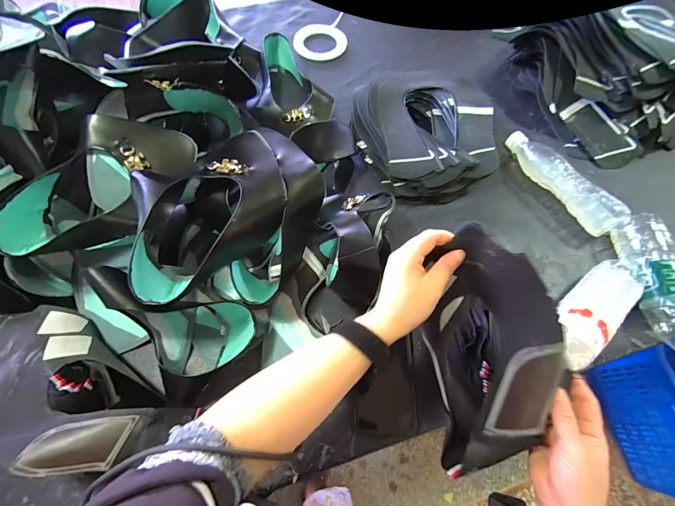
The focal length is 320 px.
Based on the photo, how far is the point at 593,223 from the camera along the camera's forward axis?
0.511 metres

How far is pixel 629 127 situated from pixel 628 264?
0.313 meters

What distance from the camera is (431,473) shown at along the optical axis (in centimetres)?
97.7

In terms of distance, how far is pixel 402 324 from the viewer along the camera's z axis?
29.2 centimetres

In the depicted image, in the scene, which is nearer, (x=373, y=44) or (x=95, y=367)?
(x=95, y=367)

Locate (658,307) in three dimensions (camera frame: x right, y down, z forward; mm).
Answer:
(442, 75, 434)

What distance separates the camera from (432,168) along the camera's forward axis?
20.79 inches

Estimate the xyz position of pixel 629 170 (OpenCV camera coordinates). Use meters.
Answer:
(0.541, -0.153, 0.583)

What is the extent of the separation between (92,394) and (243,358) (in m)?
0.173

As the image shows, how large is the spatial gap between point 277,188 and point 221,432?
0.878 ft

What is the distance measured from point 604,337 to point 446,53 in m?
0.721

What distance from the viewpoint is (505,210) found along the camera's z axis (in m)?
0.548

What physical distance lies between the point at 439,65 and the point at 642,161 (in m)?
0.460

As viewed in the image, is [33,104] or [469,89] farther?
[469,89]

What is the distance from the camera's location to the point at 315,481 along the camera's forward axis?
3.059ft

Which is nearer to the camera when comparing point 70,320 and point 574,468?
point 574,468

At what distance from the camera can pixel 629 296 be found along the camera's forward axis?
0.430 meters

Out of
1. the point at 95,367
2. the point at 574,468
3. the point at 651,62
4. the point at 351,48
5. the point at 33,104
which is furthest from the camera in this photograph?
the point at 351,48

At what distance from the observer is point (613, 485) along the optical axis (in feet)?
3.135

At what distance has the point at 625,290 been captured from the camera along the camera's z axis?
43.5 cm

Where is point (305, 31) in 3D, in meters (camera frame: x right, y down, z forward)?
(-0.078, -0.539, 0.768)

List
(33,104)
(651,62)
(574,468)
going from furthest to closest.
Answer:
(651,62) → (33,104) → (574,468)

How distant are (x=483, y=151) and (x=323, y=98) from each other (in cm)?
33.1
